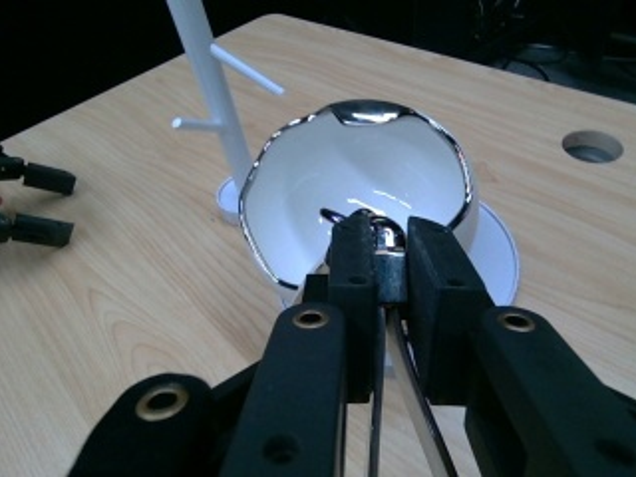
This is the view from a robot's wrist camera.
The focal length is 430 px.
3D distance between the white disc at (x=501, y=255) and the cup at (x=360, y=183) (cm): 10.9
closer: the surface at (x=384, y=452) or the stand at (x=215, y=90): surface at (x=384, y=452)
estimated 3D distance, the stand at (x=215, y=90) to the surface at (x=34, y=414) (cm): 23.8
depth of the white disc at (x=501, y=255) (cm): 28.4
the surface at (x=615, y=120) ↔ the surface at (x=577, y=257) distance (cm): 18.3
